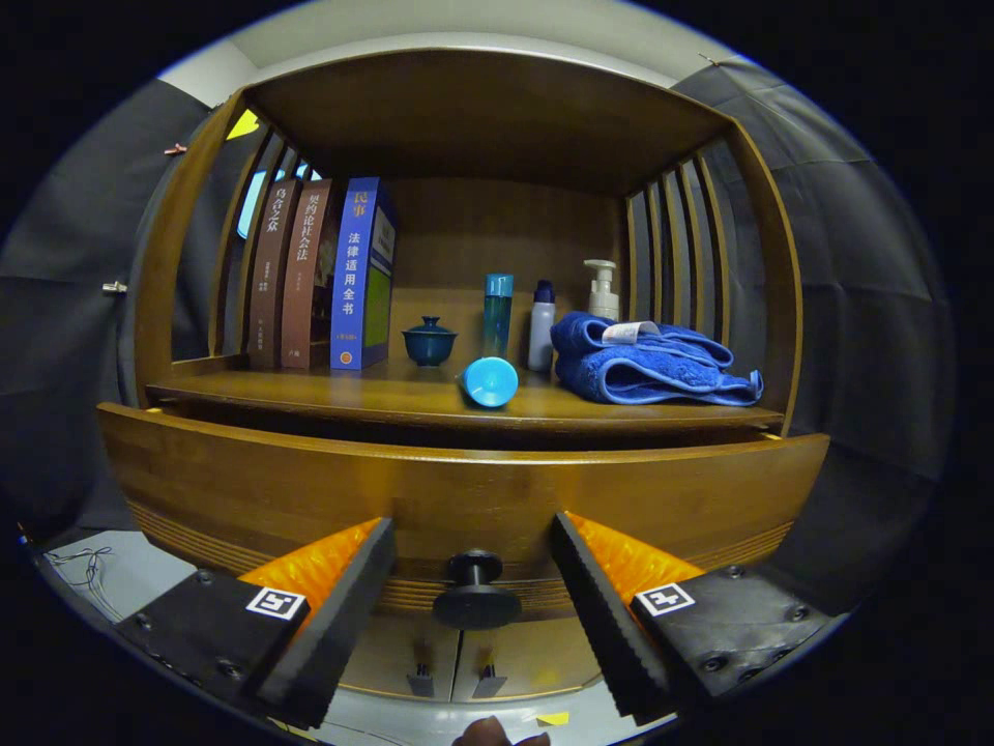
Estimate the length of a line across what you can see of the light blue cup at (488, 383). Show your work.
True size ≈ 3.7 cm
Edges: (460, 383), (518, 383)
Apparent size = 518 − 460 = 58 px
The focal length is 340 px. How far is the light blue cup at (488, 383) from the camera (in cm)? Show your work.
Distance from the camera = focal length × true size / apparent size = 340 × 3.7 / 58 = 21.7 cm
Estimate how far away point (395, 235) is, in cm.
47.0
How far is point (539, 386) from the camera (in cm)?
30.6
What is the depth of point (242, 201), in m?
0.248
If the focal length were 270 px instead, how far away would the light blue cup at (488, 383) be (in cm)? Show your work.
Distance from the camera = focal length × true size / apparent size = 270 × 3.7 / 58 = 17.2 cm
